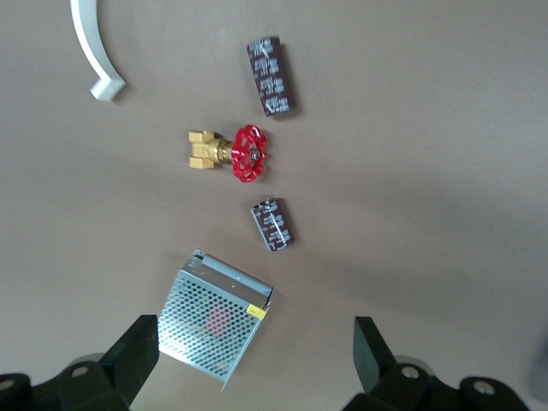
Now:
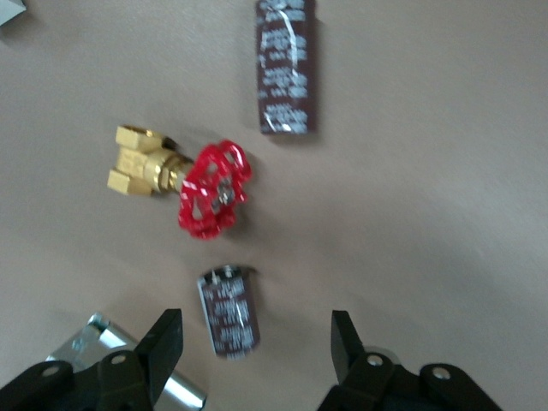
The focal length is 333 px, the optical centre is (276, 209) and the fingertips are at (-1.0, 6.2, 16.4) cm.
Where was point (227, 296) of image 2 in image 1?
[268, 212]
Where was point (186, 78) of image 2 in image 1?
[218, 96]
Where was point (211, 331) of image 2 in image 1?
[265, 238]
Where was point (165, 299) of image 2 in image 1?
[235, 230]
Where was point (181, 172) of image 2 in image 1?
[228, 148]
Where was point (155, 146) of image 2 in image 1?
[211, 138]
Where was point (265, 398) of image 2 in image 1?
[307, 279]
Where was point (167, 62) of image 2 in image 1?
[205, 90]
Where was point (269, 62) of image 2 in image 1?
[260, 77]
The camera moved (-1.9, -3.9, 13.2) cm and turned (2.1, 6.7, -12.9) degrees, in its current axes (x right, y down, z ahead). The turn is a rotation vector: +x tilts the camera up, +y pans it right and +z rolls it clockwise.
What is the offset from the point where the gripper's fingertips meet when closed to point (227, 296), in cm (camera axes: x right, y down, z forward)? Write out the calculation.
In image 1: (268, 212)
Lens distortion: small
Without the rotation = (268, 212) rotated by (-2.1, -6.7, 12.9) degrees = (227, 218)
Parallax in y = 218 - 296 = -78 px
Pixels from centre = 218 - 209 = 9 px
Depth = (focal length * move down - pixels from centre * move ahead) / parallax = (333 * (-3.9) - 9 * 13.2) / (-78) = (-1298.7 - 118.8) / (-78) = -1417.5 / (-78) = 18.2 cm
Right of the camera = (x - centre x) * depth / focal length = (227 - 276) * 18.2 / 333 = -2.7 cm
Down from the camera = (y - centre y) * depth / focal length = (296 - 209) * 18.2 / 333 = 4.8 cm
Offset = (right, down, depth) - fingertips = (-2.7, 4.8, 18.2) - (-1.0, 6.2, 16.4) = (-1.7, -1.4, 1.8) cm
Between the fingers? no
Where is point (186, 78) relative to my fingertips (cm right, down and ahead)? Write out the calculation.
In image 1: (218, 96)
Lens distortion: small
Without the rotation = (218, 96) rotated by (-2.1, -6.7, 12.9) degrees = (204, 92)
Parallax in x = 204 - 186 = 18 px
Pixels from centre = 204 - 276 = -72 px
Depth = (focal length * move right - pixels from centre * move ahead) / parallax = (333 * (-1.9) - (-72) * 13.2) / 18 = (-632.7 - (-950.4)) / 18 = 317.7 / 18 = 17.6 cm
Right of the camera = (x - centre x) * depth / focal length = (186 - 276) * 17.6 / 333 = -4.8 cm
Down from the camera = (y - centre y) * depth / focal length = (78 - 209) * 17.6 / 333 = -6.9 cm
Offset = (right, down, depth) - fingertips = (-4.8, -6.9, 17.6) - (-1.0, 6.2, 16.4) = (-3.8, -13.1, 1.2) cm
Between the fingers? no
